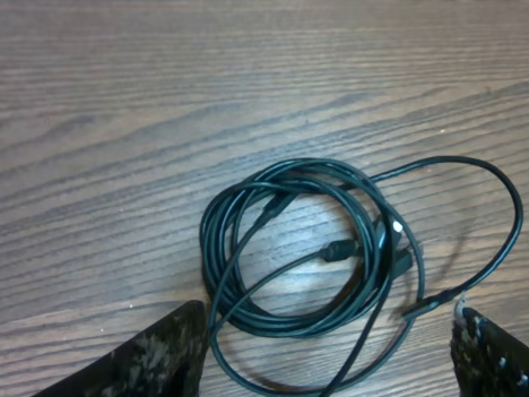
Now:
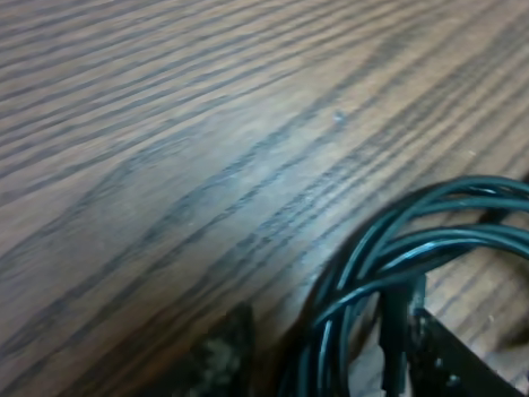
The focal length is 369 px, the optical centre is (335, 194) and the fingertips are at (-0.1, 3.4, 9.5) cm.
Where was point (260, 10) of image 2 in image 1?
[290, 63]
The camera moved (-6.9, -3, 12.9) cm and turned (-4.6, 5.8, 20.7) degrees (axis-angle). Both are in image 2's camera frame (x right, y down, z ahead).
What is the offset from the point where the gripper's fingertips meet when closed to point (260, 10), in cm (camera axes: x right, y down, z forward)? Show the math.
In image 1: (290, 63)
Lens distortion: small
Corrected for the turn = (290, 63) rotated by (4.6, -5.8, -20.7) degrees = (199, 59)
Disparity in x = 199 − 260 = -61 px
Pixels from centre = 199 − 335 = -136 px
Depth = (focal length × move right − pixels from centre × move ahead) / disparity = (369 × (-6.9) − (-136) × 12.9) / (-61) = (-2546.1 − (-1754.4)) / (-61) = -791.7 / (-61) = 13.0 cm
Right of the camera = (x − centre x) × depth / focal length = (260 − 335) × 13.0 / 369 = -2.6 cm
Down from the camera = (y − centre y) × depth / focal length = (10 − 194) × 13.0 / 369 = -6.5 cm
From the fingertips = (right, down, depth) − fingertips = (-2.6, -6.5, 13.0) − (-0.1, 3.4, 9.5) = (-2.5, -9.9, 3.5) cm
If I closed now, would that point be between the fingertips? no
